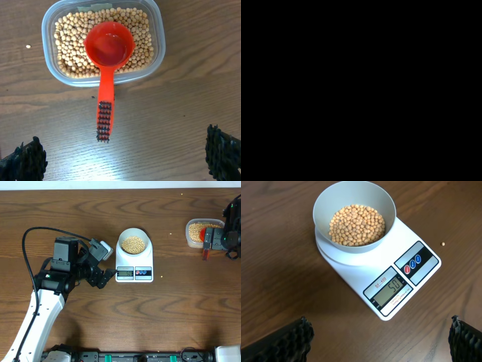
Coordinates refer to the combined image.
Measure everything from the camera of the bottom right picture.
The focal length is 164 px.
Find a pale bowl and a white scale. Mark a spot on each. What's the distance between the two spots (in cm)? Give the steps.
Pale bowl: at (325, 206), depth ≈ 25.3 cm
White scale: at (352, 267), depth ≈ 27.2 cm
Difference in the image plane ≈ 10.3 cm
Depth difference = 27.2 - 25.3 = 1.9 cm
Total distance = √(difference in the image plane² + depth difference²) = √(10.3² + 1.9²) = 10.5 cm
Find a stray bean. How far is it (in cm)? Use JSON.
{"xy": [443, 244], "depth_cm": 32.5}
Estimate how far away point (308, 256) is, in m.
0.297
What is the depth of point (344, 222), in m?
0.271
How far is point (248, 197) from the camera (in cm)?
32.9
